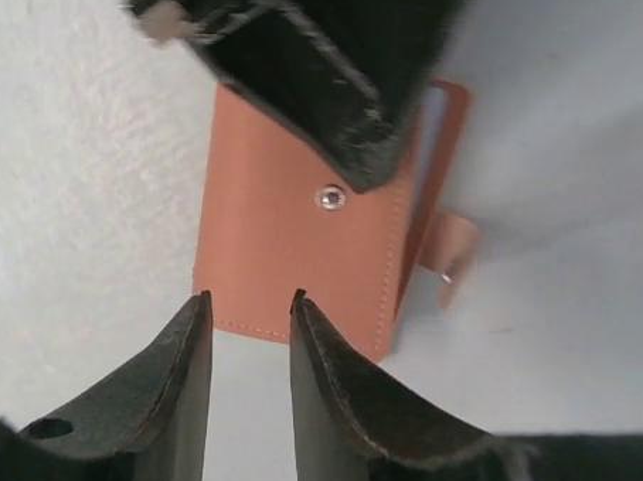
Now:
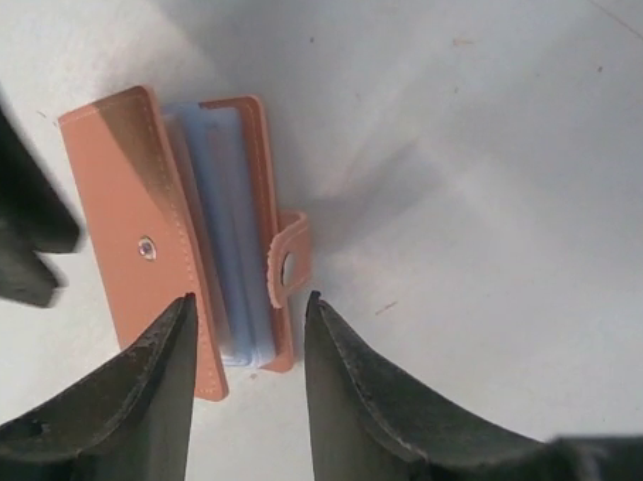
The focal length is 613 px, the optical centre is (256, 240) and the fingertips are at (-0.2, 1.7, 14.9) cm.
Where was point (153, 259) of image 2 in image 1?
[334, 210]
